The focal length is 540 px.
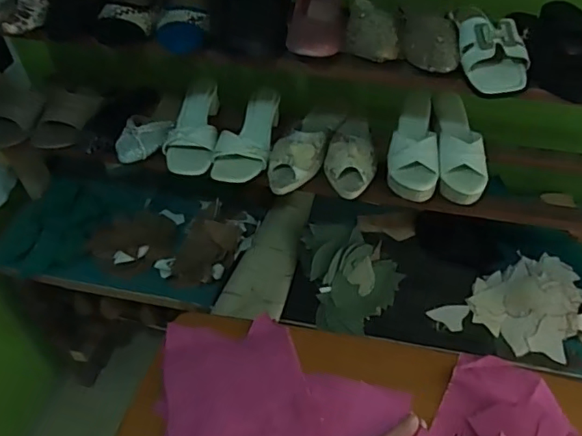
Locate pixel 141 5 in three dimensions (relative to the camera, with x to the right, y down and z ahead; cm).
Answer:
(-21.9, -31.3, 79.5)

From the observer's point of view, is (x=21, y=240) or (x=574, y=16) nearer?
(x=574, y=16)

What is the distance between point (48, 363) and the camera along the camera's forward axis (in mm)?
1384

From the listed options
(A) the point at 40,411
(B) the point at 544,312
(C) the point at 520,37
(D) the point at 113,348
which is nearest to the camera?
(C) the point at 520,37

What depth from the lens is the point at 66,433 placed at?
1.431 metres

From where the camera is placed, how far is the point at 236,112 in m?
1.082

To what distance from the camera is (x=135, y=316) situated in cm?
124.8

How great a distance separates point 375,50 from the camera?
0.719 meters

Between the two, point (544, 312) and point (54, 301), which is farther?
point (54, 301)

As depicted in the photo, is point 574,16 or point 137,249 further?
point 137,249

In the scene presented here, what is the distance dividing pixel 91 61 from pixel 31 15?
0.368 metres

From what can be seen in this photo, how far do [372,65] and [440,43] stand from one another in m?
0.095

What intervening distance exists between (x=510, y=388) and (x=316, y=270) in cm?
38.2

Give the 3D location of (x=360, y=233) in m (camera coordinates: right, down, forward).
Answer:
(0.140, 0.031, 1.082)

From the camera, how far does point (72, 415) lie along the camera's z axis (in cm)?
145.1

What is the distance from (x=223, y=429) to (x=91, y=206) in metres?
0.633

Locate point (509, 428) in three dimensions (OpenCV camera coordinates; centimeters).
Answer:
(31.5, 30.3, 76.6)

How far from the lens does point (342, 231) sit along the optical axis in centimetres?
105.5

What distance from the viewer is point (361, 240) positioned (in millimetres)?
1076

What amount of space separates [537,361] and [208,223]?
2.212 feet

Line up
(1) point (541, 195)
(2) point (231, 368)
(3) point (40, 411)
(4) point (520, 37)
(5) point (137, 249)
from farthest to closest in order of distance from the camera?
(3) point (40, 411)
(1) point (541, 195)
(5) point (137, 249)
(2) point (231, 368)
(4) point (520, 37)

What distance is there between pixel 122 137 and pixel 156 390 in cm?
42.6

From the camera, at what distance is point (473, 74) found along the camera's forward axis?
0.727 meters
